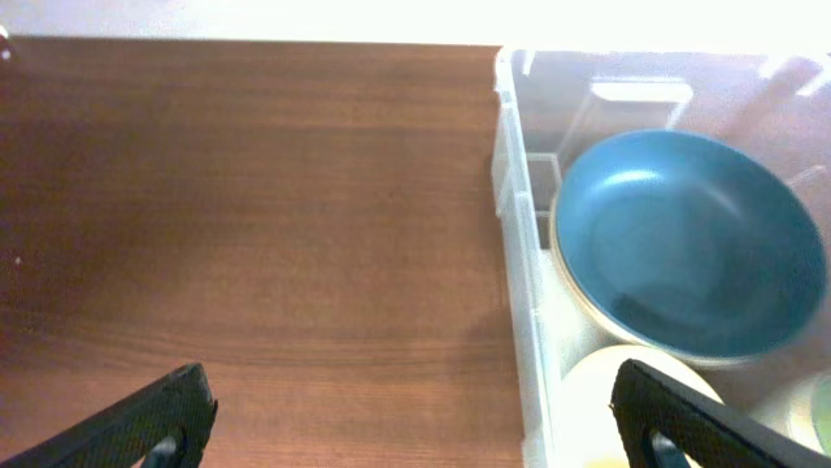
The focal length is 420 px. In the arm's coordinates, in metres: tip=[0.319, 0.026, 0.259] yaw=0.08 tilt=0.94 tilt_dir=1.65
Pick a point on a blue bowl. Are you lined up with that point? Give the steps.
Blue bowl: at (688, 241)
Going straight down, the gripper lands at: (412, 436)
Error right in the image ≈ 0.251 m
Error up in the image ≈ 0.160 m
Image right, in the arm's axes = (cos(yaw), sin(yaw)) = (cos(0.08), sin(0.08)) = (0.997, 0.080)
Image up, in the arm's axes = (-sin(yaw), cos(yaw)) = (-0.080, 0.997)
Move = error right × image right + error up × image up = 0.251 × (0.997, 0.080) + 0.160 × (-0.080, 0.997) = (0.237, 0.180) m
Goal = tip + move = (0.319, 0.026) + (0.237, 0.180) = (0.556, 0.206) m
Length of the move = √(0.237² + 0.180²) = 0.298 m
Lined up (within 0.02 m)? 0.298 ≥ 0.02, so no
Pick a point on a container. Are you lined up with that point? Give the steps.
Container: at (748, 99)
Going straight down, the gripper lands at: (412, 436)
Error right in the image ≈ 0.305 m
Error up in the image ≈ 0.276 m
Image right, in the arm's axes = (cos(yaw), sin(yaw)) = (cos(0.08), sin(0.08)) = (0.997, 0.080)
Image up, in the arm's axes = (-sin(yaw), cos(yaw)) = (-0.080, 0.997)
Move = error right × image right + error up × image up = 0.305 × (0.997, 0.080) + 0.276 × (-0.080, 0.997) = (0.282, 0.300) m
Goal = tip + move = (0.319, 0.026) + (0.282, 0.300) = (0.601, 0.326) m
Length of the move = √(0.282² + 0.300²) = 0.412 m
Lined up (within 0.02 m)? 0.412 ≥ 0.02, so no
